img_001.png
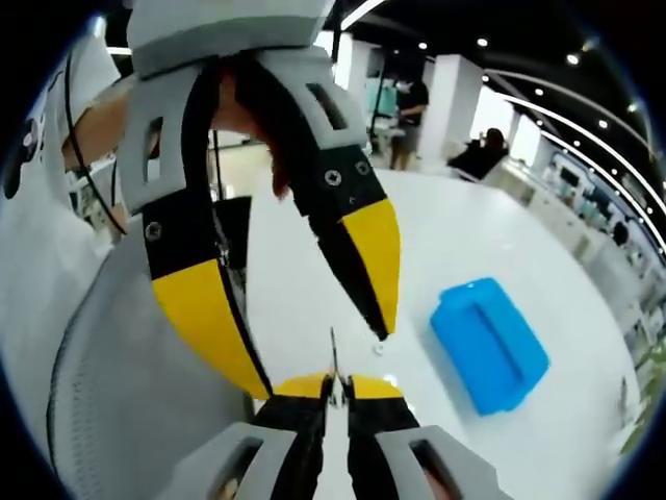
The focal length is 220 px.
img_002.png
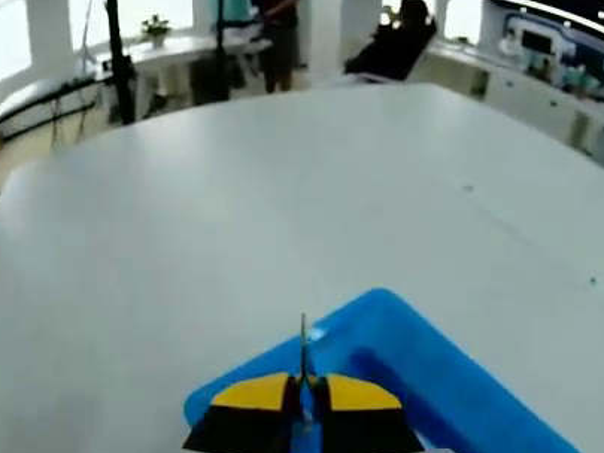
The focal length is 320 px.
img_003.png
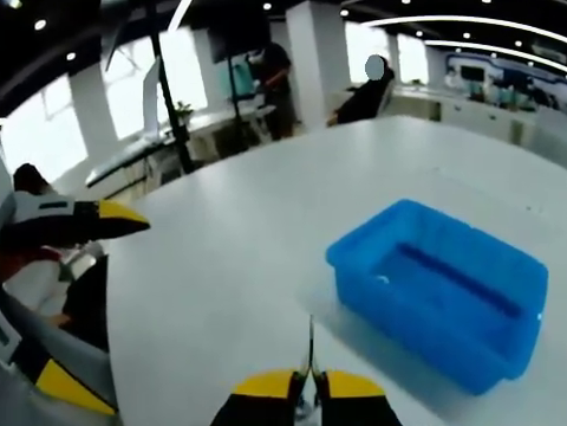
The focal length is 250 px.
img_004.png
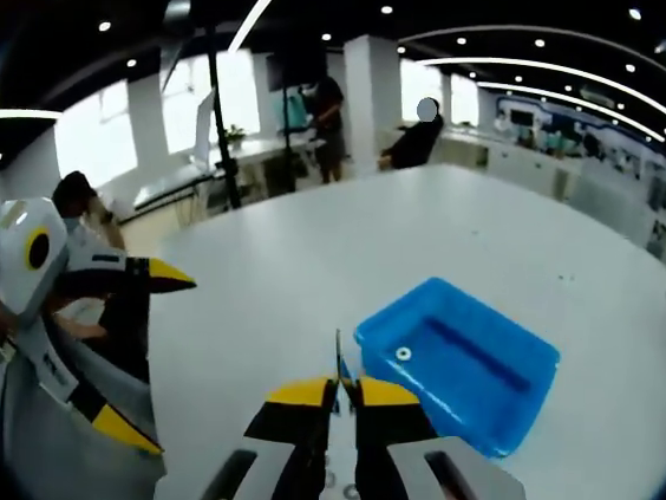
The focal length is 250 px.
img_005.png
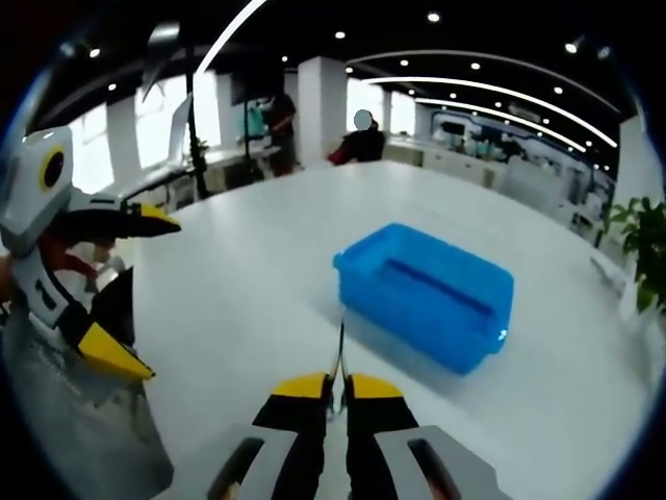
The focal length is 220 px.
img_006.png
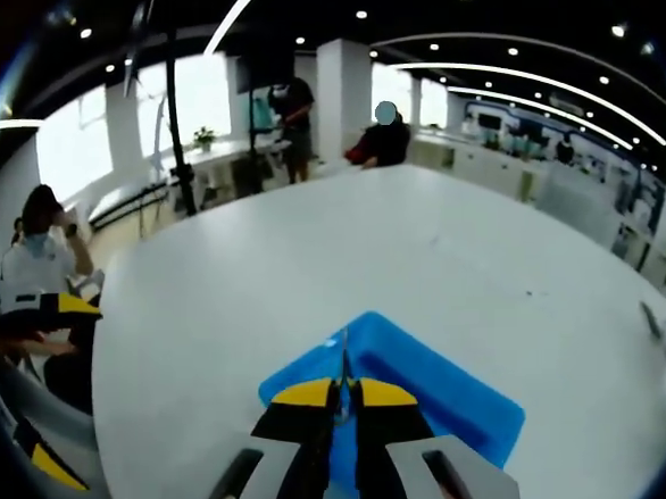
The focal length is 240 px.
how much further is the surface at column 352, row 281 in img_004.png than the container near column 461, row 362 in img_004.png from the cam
14.1 centimeters.
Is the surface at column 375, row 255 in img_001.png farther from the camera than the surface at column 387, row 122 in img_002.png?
No.
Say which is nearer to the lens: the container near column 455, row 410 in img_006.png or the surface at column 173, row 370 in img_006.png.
The container near column 455, row 410 in img_006.png.
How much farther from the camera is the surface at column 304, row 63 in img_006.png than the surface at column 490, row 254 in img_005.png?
319.6 centimeters.
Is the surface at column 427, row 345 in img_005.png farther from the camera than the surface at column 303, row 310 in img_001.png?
No.
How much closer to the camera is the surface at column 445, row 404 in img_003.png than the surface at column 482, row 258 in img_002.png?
16.4 centimeters.
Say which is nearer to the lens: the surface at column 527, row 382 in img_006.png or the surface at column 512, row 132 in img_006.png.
The surface at column 527, row 382 in img_006.png.
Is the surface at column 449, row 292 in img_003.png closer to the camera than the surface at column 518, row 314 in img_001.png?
Yes.
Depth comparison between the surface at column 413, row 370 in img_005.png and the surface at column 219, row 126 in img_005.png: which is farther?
The surface at column 219, row 126 in img_005.png.
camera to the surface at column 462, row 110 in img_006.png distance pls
461.0 centimeters.
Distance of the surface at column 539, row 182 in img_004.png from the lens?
173.8 centimeters.
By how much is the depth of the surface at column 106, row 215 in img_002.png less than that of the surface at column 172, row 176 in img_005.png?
21.0 centimeters.
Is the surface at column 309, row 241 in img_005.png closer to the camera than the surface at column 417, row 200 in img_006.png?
Yes.
